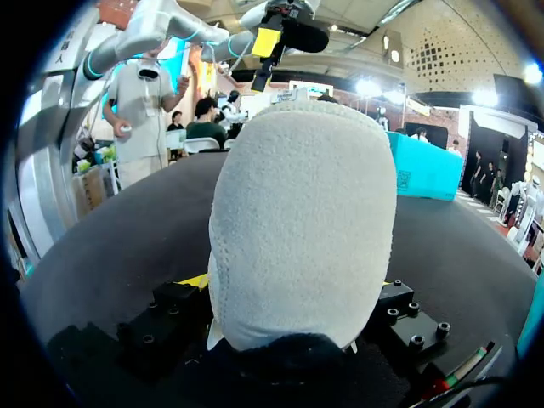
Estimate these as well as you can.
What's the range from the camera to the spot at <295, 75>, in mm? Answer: The camera is separated from the spot at <295, 75> by 4961 millimeters.
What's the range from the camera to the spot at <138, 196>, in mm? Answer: The camera is separated from the spot at <138, 196> by 283 millimeters.
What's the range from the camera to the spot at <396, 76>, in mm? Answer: The camera is separated from the spot at <396, 76> by 3791 millimeters.
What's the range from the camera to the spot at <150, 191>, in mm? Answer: The camera is separated from the spot at <150, 191> by 308 millimeters.
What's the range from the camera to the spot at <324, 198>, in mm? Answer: The camera is separated from the spot at <324, 198> by 52 millimeters.
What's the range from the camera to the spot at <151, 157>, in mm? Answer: The camera is separated from the spot at <151, 157> by 808 millimeters.
